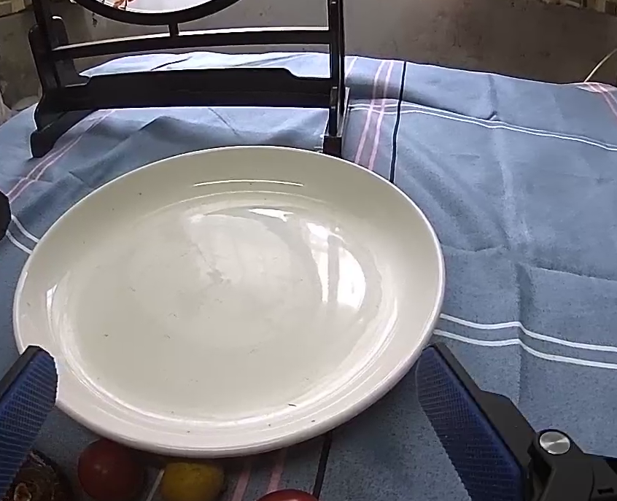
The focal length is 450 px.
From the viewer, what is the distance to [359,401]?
17.9 cm

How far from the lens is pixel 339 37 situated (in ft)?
1.266

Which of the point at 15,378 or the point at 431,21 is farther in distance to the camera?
the point at 431,21

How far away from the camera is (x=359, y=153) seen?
1.366ft

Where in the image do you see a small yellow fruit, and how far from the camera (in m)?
(192,486), 0.162 m

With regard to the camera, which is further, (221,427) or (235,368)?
(235,368)

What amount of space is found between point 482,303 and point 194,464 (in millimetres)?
192

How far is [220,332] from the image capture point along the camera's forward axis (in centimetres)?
24.6

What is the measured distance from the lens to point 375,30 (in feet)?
3.301

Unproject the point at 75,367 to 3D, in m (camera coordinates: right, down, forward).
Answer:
(-0.124, 0.066, 0.215)

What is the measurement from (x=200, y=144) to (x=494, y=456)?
0.419 metres

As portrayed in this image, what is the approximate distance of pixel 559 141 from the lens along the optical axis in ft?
1.425

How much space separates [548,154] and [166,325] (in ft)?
1.304

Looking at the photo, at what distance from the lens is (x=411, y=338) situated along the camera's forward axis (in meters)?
0.209

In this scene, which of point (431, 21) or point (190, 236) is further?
point (431, 21)

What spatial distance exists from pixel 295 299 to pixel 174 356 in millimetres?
78

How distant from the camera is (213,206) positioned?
335 mm

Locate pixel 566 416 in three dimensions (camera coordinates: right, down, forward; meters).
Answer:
(0.141, 0.089, 0.201)
